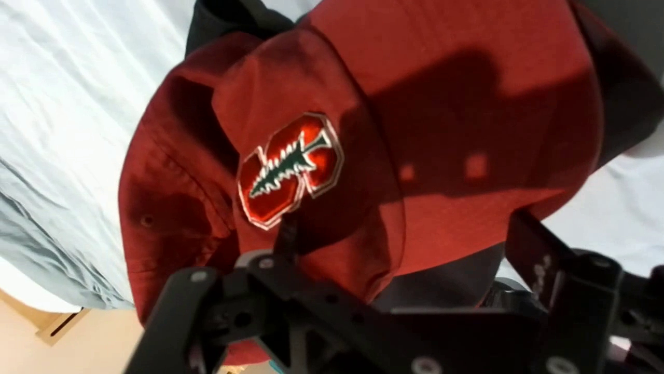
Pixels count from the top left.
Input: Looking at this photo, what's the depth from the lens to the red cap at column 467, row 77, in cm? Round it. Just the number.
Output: 14
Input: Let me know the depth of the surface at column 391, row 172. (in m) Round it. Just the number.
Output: 0.15
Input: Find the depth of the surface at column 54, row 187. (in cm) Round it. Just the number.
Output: 72
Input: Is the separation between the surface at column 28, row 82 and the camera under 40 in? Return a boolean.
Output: True
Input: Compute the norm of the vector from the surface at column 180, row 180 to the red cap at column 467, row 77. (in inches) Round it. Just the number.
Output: 6
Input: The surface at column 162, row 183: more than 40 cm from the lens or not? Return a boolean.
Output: False
